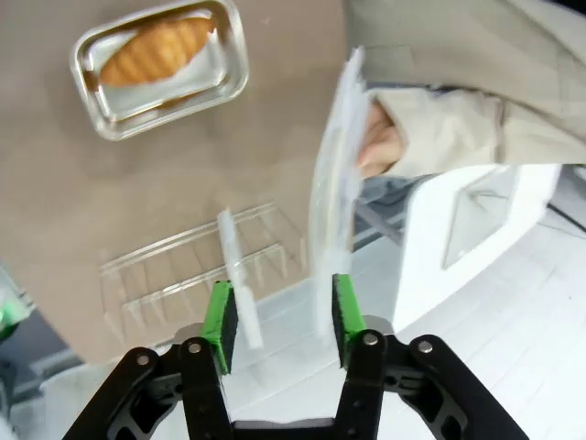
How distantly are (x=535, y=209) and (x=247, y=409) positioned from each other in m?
1.641

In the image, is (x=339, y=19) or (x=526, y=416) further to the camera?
(x=526, y=416)

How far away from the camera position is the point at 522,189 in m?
1.055

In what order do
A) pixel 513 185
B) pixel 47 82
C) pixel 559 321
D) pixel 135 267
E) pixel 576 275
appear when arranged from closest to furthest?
pixel 47 82, pixel 135 267, pixel 513 185, pixel 559 321, pixel 576 275

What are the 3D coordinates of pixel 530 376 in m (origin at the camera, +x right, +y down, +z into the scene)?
(1.179, 0.747, 1.235)

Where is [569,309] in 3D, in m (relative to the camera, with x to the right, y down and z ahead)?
(1.642, 0.494, 1.442)

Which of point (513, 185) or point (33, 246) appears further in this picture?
point (513, 185)

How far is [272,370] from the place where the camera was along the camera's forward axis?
1.564 meters

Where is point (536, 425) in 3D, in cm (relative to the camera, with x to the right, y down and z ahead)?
(112.5, 92.6, 103.7)

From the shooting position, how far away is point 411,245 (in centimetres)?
82.6

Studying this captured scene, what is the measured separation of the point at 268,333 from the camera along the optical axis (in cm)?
175.1

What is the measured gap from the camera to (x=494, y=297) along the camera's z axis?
165.4cm

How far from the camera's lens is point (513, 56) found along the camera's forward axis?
13.50 inches

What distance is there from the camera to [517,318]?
1.510m

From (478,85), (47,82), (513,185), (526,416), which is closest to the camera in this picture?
(47,82)

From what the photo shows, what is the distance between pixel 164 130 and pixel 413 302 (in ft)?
2.950

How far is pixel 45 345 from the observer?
1387 mm

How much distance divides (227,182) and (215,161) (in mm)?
39

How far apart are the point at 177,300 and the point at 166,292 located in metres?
0.030

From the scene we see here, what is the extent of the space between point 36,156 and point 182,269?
0.290m

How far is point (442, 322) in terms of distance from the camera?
5.278ft

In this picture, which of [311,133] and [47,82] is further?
[311,133]

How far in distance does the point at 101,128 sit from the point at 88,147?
63 mm
